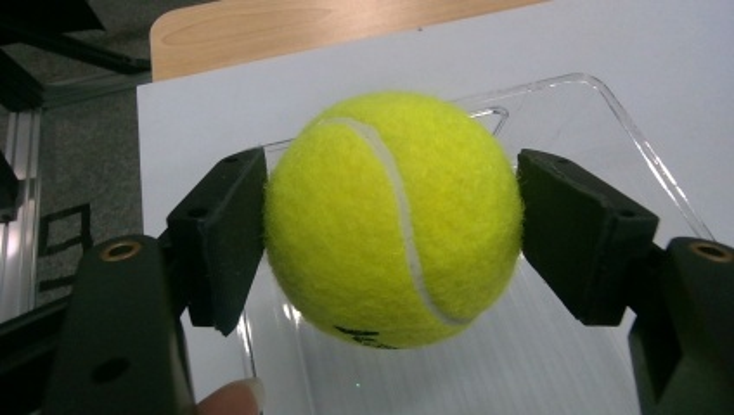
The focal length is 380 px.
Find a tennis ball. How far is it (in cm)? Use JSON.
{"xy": [393, 206], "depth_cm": 6.4}
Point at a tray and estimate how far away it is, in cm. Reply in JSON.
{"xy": [530, 363], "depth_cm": 17.7}
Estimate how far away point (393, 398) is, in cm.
17.0
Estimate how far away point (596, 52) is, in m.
0.26
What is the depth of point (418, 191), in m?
0.07
